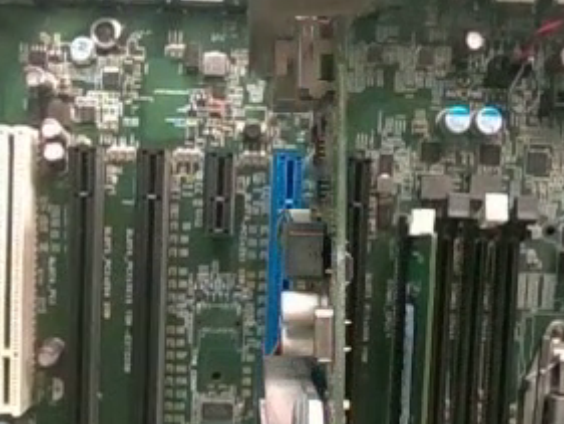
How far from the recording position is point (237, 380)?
9.66 inches

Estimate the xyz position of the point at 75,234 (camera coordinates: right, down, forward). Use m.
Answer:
(-0.063, 0.007, 0.238)

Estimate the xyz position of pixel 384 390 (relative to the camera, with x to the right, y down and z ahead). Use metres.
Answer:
(0.032, 0.056, 0.246)

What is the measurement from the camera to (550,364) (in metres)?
0.247

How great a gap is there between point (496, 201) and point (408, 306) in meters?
0.039

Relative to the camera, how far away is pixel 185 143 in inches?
9.63

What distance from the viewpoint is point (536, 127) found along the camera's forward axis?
0.249 m

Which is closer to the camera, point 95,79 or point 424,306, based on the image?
point 424,306

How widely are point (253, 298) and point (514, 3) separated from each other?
117 millimetres

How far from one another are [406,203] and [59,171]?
0.108m

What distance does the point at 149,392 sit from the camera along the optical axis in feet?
0.793

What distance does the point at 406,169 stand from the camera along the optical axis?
24.7 cm

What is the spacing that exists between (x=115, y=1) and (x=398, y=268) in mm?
118

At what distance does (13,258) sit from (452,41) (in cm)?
14.8

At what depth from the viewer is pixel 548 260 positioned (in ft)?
0.817

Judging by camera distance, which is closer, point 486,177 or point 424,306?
point 424,306

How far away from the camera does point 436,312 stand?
0.242 metres

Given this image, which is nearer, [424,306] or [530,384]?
[424,306]

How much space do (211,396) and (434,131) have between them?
0.353ft

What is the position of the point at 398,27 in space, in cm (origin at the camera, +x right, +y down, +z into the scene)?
(3.6, -5.7, 24.7)

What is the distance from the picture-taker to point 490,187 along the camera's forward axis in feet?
0.805
